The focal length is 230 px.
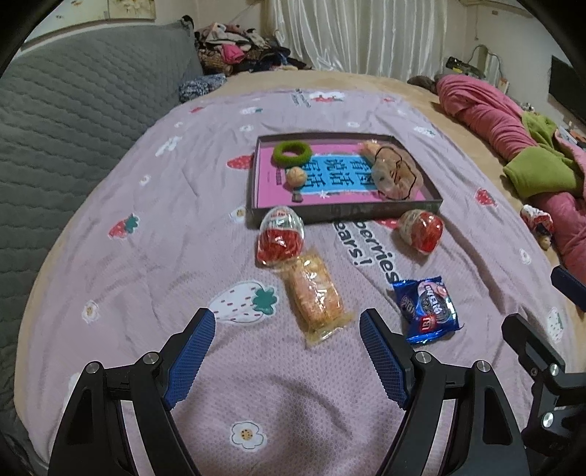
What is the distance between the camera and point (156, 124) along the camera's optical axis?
60.2cm

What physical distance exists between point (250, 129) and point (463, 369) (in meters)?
0.585

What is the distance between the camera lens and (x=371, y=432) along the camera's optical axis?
14.4cm

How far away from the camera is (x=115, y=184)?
394 millimetres

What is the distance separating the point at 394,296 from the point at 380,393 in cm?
10.8

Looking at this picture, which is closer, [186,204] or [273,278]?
[273,278]

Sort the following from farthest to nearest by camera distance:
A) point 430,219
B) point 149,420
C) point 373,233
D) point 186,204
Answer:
point 186,204, point 373,233, point 430,219, point 149,420

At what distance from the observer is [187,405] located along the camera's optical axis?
0.166 meters

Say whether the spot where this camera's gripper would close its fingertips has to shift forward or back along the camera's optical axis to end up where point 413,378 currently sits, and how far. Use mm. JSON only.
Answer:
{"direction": "back", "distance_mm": 66}

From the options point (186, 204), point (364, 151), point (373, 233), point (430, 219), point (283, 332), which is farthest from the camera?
point (364, 151)

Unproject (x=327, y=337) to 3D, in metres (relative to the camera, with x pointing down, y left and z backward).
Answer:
(0.086, -0.038, -0.213)

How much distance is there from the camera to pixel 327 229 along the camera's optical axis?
31.3 centimetres

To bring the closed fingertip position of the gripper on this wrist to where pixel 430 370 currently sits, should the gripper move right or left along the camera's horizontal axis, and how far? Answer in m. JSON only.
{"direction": "right", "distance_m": 0.052}

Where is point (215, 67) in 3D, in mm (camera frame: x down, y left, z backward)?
(-1331, 534, -1170)

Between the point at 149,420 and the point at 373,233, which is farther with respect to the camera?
the point at 373,233

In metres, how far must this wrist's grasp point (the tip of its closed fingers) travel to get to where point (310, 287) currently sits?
0.096

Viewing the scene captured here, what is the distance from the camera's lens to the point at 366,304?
231 millimetres

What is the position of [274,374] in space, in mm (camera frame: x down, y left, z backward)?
(116, 15, -190)

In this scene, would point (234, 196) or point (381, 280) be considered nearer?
point (381, 280)

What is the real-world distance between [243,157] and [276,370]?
1.301ft

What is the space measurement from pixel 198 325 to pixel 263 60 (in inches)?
78.02

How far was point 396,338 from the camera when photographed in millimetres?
85

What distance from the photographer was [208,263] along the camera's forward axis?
273mm

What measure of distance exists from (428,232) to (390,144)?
0.993 feet

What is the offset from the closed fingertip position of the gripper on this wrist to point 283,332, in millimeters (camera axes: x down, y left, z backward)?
(47, 6, -88)

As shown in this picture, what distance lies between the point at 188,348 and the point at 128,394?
0.035 metres

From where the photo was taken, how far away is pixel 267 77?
1.056 metres
